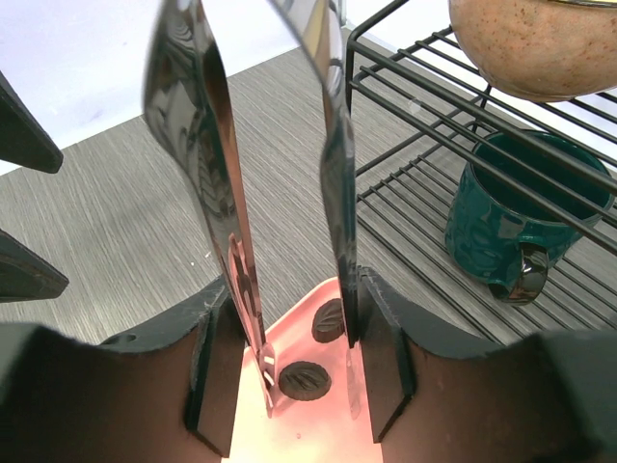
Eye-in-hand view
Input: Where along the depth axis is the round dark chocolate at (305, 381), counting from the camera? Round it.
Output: roughly 25 cm
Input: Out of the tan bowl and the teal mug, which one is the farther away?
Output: the teal mug
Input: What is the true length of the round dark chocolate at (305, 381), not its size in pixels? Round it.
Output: roughly 4 cm
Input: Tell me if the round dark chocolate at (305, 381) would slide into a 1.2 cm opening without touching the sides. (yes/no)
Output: no
